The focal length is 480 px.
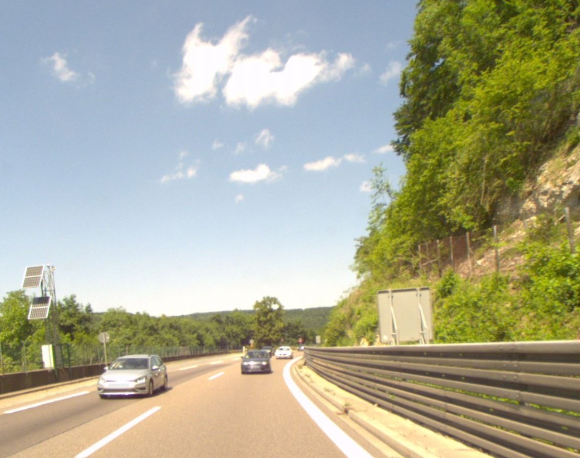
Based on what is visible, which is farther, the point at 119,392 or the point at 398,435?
the point at 119,392

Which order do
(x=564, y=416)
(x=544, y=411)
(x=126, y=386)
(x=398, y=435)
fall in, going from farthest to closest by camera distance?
(x=126, y=386)
(x=398, y=435)
(x=544, y=411)
(x=564, y=416)

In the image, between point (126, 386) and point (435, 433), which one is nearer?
point (435, 433)

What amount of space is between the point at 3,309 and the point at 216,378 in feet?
70.1

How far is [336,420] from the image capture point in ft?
32.5

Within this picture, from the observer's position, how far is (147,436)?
8.39 meters

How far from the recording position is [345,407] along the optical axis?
1106 centimetres

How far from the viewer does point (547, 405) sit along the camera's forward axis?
4.56 metres

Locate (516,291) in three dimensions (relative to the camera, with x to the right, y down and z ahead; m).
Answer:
(6.55, 1.94, 14.94)

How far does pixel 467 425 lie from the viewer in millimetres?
6005

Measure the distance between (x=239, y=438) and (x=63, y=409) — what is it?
763cm

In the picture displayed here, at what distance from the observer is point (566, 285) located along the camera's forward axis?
35.4 ft

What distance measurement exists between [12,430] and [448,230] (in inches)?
1017

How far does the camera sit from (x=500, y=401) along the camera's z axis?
5.32 metres

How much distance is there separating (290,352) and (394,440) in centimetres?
5037

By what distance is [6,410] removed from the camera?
12.8m

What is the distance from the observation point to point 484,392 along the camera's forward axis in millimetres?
5741

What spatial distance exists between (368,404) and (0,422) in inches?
357

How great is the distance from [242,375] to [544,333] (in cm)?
1895

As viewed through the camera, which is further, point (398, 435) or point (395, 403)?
point (395, 403)

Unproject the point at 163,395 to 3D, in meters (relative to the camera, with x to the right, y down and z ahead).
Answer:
(-4.69, 6.01, 16.49)

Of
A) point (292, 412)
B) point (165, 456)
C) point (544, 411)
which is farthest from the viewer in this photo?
point (292, 412)

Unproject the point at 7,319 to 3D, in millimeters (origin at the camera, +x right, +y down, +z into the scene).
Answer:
(-18832, 5749, 29577)
